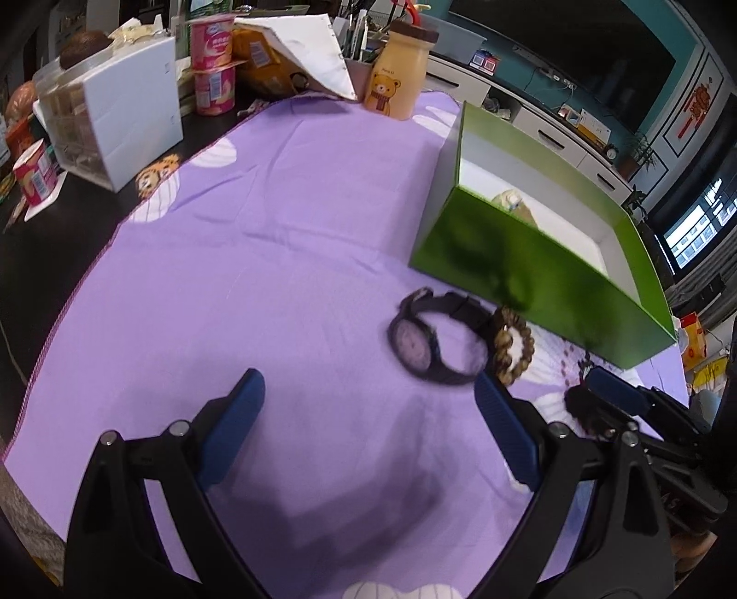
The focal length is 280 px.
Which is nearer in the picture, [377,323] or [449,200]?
[449,200]

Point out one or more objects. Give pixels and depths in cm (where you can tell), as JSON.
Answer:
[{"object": "bracelet", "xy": [511, 346]}, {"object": "bear-printed bottle", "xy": [399, 83], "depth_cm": 28.1}, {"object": "folded paper", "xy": [313, 51]}, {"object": "box", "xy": [553, 258], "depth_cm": 14.4}, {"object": "white container", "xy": [134, 115]}, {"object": "black watch", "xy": [429, 341], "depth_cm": 13.3}]

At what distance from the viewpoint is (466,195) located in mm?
135

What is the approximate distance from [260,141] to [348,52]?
0.635ft

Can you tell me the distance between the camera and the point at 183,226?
0.164 meters

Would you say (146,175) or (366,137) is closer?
(146,175)

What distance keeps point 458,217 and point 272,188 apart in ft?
0.462

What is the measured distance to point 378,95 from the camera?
0.302 meters

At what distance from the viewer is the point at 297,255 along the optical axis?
175 mm

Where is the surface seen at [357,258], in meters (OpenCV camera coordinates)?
(-0.007, -0.023, 0.185)

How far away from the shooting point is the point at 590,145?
1304 millimetres

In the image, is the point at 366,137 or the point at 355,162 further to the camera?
the point at 366,137

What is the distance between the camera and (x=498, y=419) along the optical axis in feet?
0.285

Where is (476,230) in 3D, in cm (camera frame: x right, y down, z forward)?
(6.2, -3.5, 15.0)

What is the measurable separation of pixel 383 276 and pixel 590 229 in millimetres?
333

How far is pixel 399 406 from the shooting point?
0.142 metres

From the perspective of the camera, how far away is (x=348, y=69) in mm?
286

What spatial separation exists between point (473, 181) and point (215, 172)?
25.9 centimetres
